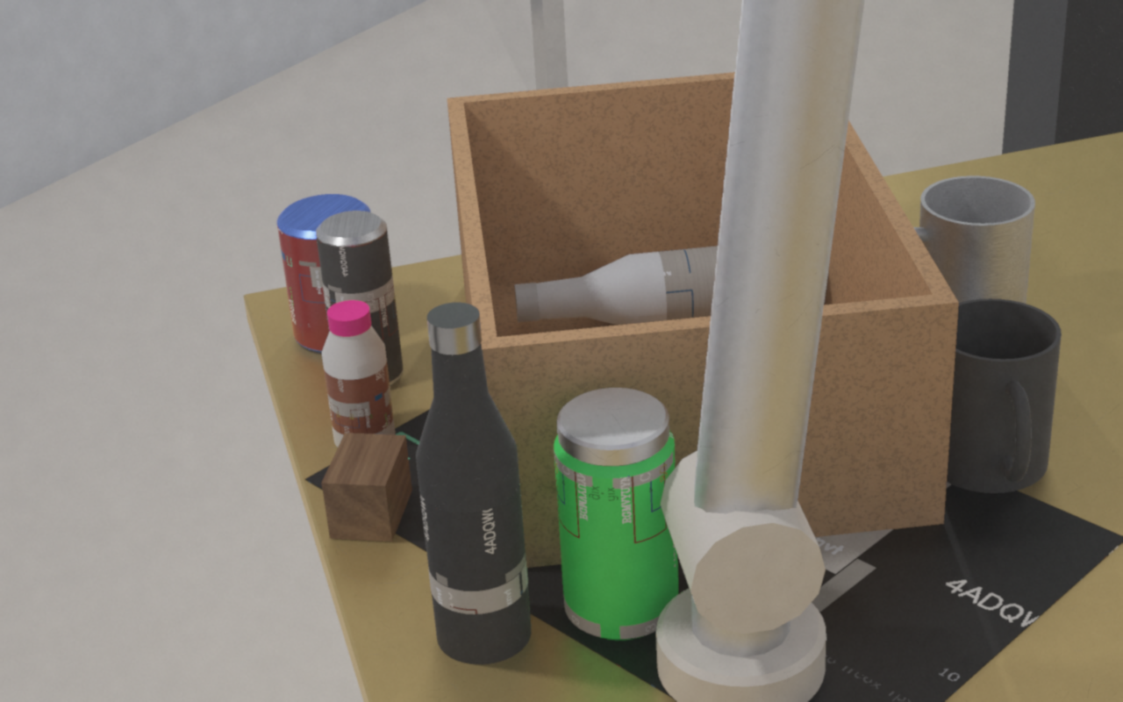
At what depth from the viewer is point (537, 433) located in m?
1.14

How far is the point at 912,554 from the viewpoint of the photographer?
1183 millimetres

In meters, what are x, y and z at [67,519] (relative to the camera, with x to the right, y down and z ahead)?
(-0.765, 0.262, 2.799)

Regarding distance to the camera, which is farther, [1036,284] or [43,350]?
[43,350]

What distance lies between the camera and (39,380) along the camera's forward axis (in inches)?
124.71

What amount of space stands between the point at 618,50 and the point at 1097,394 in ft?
10.26

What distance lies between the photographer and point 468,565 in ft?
3.52

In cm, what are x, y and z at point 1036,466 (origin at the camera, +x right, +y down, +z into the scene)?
(32.5, 7.9, 123.6)

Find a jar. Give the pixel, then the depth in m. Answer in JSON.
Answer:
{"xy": [615, 512], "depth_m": 1.067}

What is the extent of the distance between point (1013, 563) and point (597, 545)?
0.937 ft

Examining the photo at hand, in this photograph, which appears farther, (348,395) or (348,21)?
(348,21)

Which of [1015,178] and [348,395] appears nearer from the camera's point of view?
[348,395]

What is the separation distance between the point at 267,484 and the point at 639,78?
5.638 ft

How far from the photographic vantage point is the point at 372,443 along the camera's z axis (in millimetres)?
1246

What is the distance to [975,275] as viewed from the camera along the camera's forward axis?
1.36 metres

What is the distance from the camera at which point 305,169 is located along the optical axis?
12.683ft

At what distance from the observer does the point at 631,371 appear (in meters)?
1.12

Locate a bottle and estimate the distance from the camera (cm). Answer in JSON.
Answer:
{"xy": [471, 501], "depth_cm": 105.0}

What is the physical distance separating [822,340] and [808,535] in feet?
0.55
